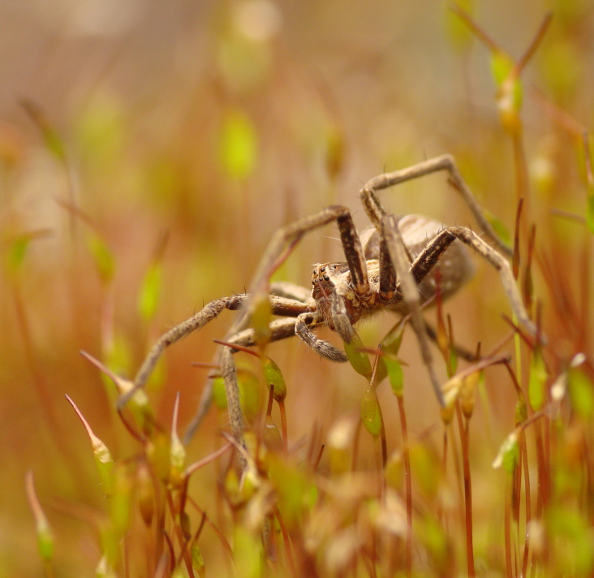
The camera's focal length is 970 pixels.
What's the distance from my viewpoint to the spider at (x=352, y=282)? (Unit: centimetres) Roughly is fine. Around 4 cm.
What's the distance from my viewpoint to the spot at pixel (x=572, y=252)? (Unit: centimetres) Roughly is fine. Around 5 cm.
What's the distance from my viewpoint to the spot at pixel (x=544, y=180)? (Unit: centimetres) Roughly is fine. Around 4 cm.
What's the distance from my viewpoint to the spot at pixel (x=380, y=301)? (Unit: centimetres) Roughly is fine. Around 4 cm.
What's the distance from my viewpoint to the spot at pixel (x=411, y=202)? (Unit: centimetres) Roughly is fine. Around 6 cm.
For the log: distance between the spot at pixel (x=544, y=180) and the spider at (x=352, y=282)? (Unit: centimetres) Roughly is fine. Around 1 cm.
